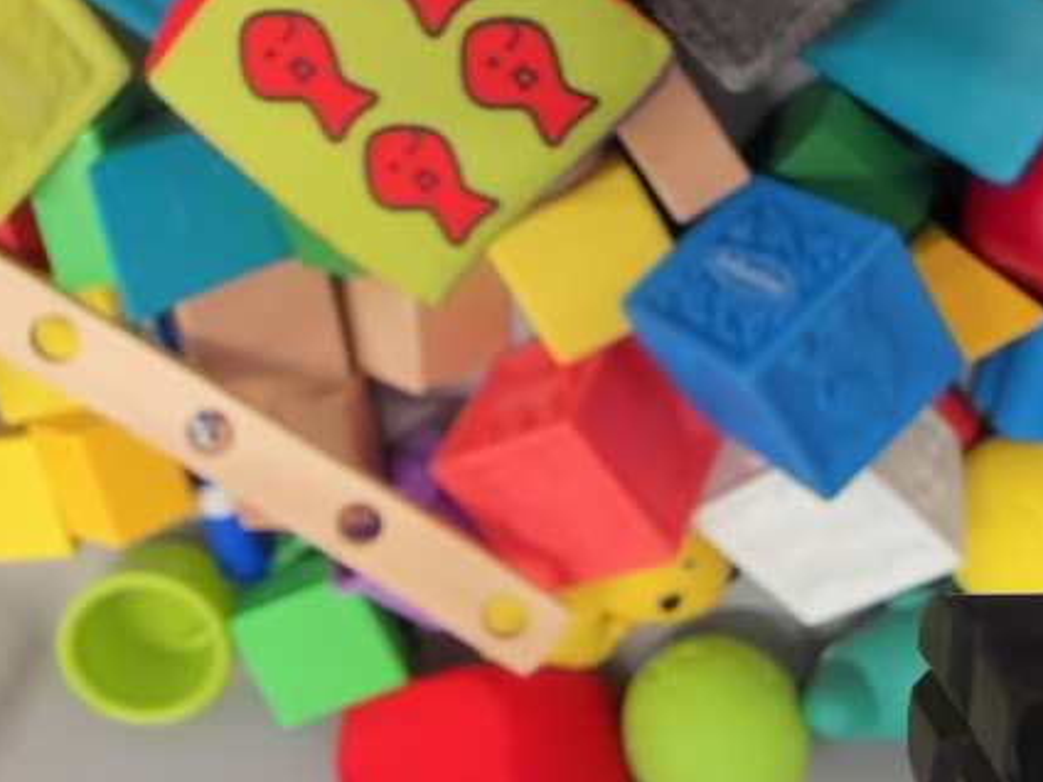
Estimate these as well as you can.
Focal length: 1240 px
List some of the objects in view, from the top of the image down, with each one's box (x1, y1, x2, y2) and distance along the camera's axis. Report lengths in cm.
blue rubber block: [91, 113, 290, 320], 33.9 cm
blue rubber block: [625, 180, 964, 497], 29.5 cm
red wooden cube: [435, 339, 718, 585], 33.7 cm
green cup: [57, 541, 231, 725], 43.5 cm
yellow-green rubber block: [231, 553, 408, 728], 40.4 cm

